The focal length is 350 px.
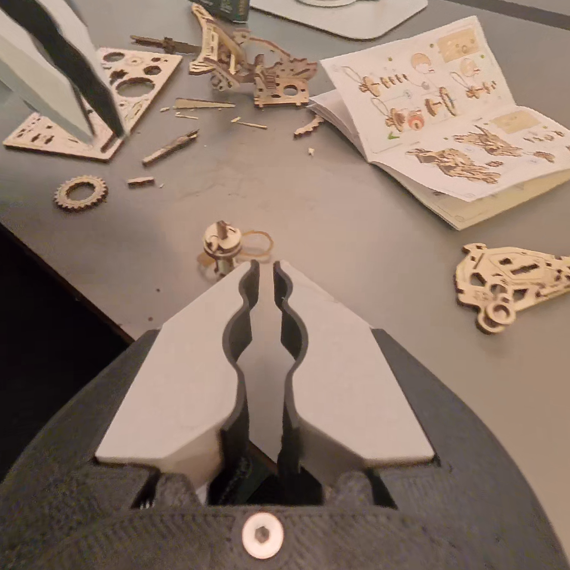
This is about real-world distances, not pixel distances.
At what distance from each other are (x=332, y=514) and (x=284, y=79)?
345 millimetres

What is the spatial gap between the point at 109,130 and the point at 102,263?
13.8 cm

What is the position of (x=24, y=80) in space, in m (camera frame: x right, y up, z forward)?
(-0.118, 0.091, 0.153)

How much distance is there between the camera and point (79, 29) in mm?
187

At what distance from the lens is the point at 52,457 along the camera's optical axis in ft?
0.196

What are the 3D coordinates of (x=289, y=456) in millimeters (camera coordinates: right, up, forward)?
(1, -74, 145)

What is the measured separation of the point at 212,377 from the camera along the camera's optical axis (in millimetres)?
78

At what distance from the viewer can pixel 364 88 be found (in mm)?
279

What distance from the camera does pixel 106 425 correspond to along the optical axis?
0.066 meters

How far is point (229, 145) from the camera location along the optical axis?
0.279 metres

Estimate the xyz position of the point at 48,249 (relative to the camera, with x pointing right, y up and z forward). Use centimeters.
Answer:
(-14.8, 2.1, 20.8)

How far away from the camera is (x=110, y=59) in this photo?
0.350 metres

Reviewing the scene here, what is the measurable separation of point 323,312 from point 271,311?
0.301 ft

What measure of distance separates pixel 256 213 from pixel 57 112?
12.0cm

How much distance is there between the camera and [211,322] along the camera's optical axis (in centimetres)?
9.5

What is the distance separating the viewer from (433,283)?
0.207 m
